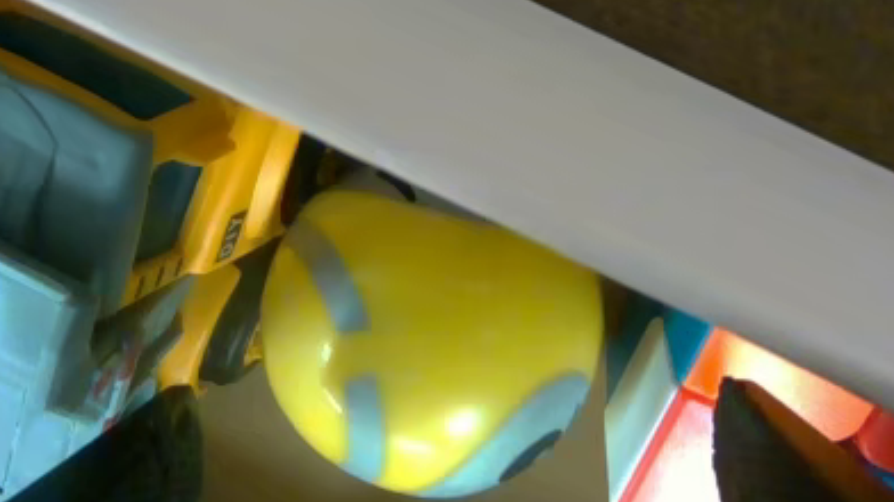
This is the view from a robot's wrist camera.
Q1. Say the move that gets the fingers lined up with the yellow ball. Report lengths in inches.
A1. left by 0.0 in and up by 0.3 in

Q2. Estimate depth: the yellow ball. Report lengths in inches.
A2. approx. 4.1 in

